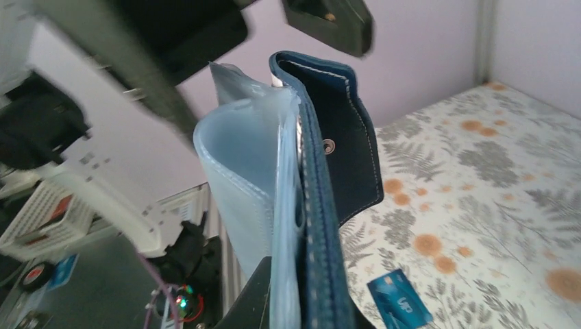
**Question:** How far is the blue plastic card at <404, 312> in front of your fingers, counting only the gripper's forward direction? Answer in a sentence.
**Answer:** The fingertips would draw even with the blue plastic card at <404, 312> after a forward move of 0.218 metres.

**Question:** sideways offset the blue plastic card at <404, 312> vs gripper
Answer in a sentence.
**Answer:** With respect to the gripper tips, the lateral displacement of the blue plastic card at <404, 312> is 0.152 metres right.

**Question:** Up-down offset from the TCP line to the blue plastic card at <404, 312>, per the wrist camera? Answer in a sentence.
**Answer:** In the end effector's frame, the blue plastic card at <404, 312>'s up/down displacement from the approach line is 0.291 metres down.

